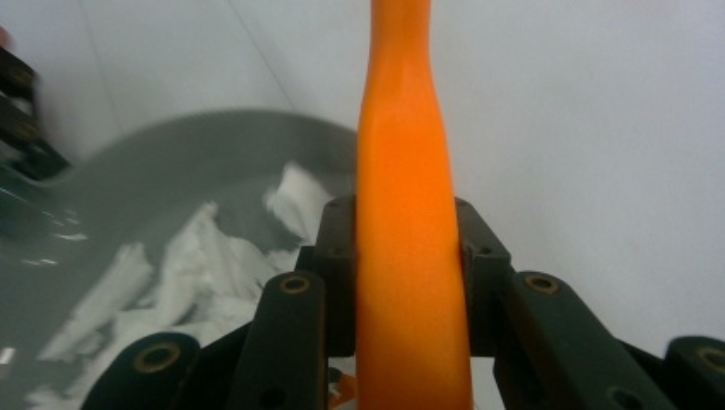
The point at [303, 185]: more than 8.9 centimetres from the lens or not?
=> yes
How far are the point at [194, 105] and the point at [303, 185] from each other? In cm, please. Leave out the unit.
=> 8.6
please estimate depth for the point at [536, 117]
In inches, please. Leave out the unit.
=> 7.5
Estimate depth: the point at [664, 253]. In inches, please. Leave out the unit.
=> 6.2
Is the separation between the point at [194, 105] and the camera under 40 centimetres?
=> yes
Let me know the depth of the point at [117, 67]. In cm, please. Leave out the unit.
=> 22.6
